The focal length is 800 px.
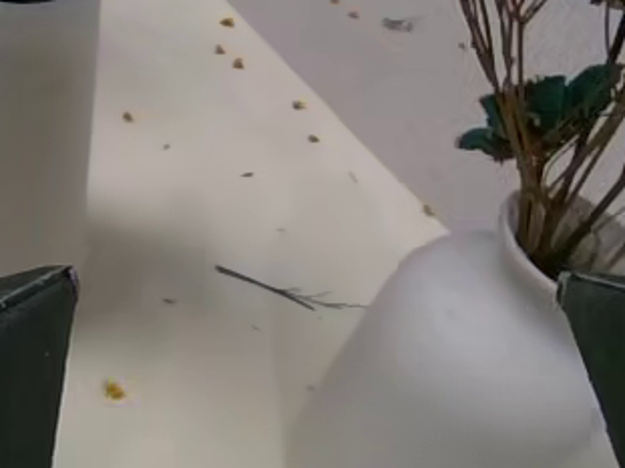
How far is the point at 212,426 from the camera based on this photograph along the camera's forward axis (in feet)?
0.980

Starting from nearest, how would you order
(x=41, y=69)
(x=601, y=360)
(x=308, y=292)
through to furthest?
(x=601, y=360) → (x=41, y=69) → (x=308, y=292)

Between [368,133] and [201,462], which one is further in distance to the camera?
[368,133]

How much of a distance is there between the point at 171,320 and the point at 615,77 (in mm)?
197

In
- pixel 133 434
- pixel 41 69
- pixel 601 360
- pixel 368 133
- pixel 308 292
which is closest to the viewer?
pixel 601 360

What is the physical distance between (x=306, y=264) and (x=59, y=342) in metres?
0.282

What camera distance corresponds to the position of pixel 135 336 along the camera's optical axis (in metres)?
0.312

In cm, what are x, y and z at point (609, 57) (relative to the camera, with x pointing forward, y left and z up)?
(19.5, -7.1, 4.3)

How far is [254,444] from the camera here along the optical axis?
30.1cm

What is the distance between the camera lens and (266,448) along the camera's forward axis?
0.988 ft

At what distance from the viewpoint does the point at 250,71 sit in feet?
1.532

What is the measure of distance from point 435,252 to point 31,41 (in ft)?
0.428

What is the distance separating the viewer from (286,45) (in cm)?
50.2

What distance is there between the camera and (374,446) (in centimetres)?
24.8

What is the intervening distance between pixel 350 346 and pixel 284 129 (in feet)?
0.650

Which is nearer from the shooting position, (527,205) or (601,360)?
(601,360)

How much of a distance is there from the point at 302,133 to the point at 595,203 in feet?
0.801

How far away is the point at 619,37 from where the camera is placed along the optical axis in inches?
7.64

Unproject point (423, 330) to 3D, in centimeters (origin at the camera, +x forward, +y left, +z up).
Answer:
(23.0, -3.1, -2.7)

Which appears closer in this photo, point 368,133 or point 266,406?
point 266,406

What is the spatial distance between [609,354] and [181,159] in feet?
1.035

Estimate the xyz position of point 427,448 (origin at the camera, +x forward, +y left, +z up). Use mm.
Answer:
(234, -33, -62)

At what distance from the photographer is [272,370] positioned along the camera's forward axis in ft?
1.074
